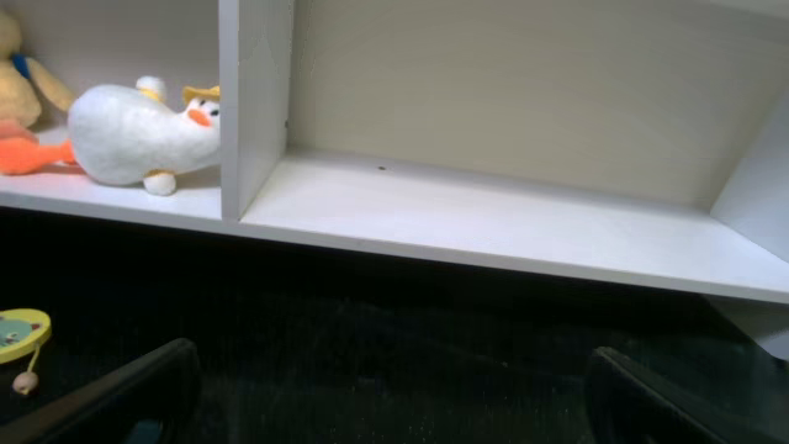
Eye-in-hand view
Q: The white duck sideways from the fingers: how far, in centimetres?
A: left by 19.0cm
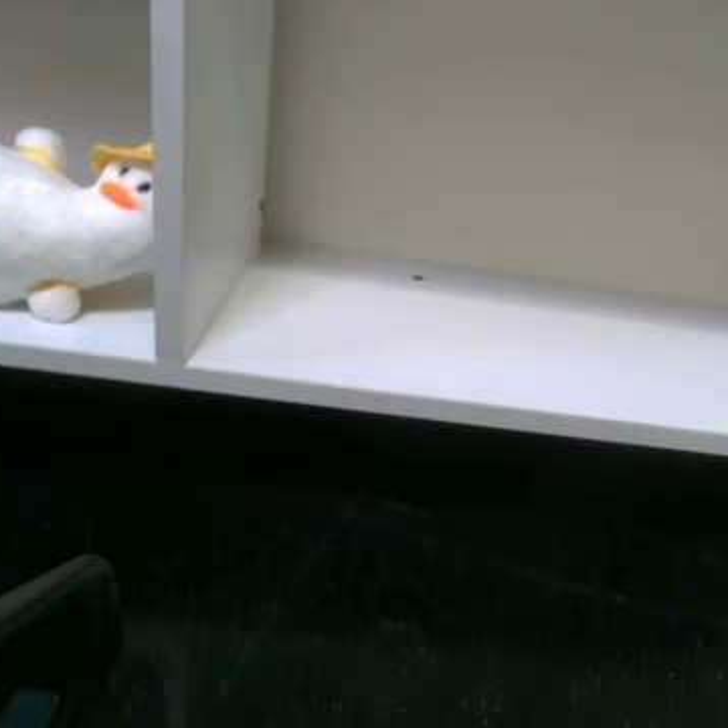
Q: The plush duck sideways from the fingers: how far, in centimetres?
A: left by 19.0cm
